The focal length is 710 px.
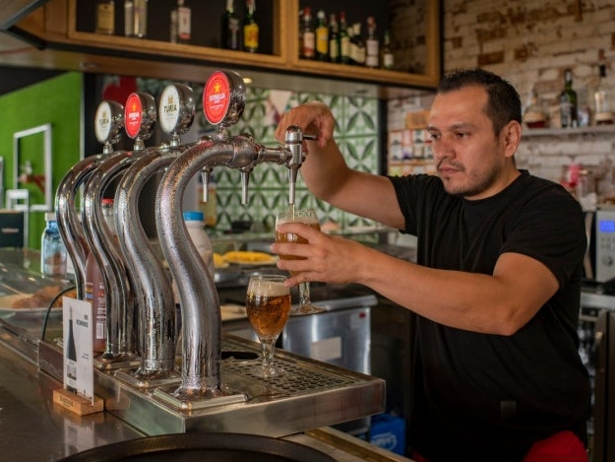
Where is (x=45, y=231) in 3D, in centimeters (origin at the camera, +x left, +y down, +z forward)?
(80, 0, 220)

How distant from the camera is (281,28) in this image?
443 cm

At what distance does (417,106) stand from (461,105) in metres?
3.75

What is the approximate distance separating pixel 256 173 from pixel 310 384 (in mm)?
5769

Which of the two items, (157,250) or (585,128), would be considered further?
(585,128)

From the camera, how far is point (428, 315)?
1.48m

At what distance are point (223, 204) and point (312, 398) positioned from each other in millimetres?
6646

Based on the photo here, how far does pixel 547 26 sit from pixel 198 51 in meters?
2.32

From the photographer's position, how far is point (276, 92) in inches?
278

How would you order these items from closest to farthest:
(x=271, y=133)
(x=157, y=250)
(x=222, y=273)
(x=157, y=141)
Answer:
1. (x=157, y=250)
2. (x=222, y=273)
3. (x=157, y=141)
4. (x=271, y=133)

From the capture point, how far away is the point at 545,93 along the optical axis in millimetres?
4679

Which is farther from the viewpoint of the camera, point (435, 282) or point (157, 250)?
point (157, 250)

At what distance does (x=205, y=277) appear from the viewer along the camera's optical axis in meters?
1.19

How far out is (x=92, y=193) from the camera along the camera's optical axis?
1423 mm

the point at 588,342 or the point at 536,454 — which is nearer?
the point at 536,454

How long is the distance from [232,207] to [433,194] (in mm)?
5700

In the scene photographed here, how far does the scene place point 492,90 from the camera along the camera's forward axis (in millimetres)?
1848

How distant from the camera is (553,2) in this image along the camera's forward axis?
183 inches

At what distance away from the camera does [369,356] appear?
11.6 feet

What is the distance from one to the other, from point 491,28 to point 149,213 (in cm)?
273

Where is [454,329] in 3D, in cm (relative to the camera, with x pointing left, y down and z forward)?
(-38, 25, 181)

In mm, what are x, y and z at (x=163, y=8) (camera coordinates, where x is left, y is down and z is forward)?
(868, -1344, 4316)

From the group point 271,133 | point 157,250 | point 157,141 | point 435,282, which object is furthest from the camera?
point 271,133
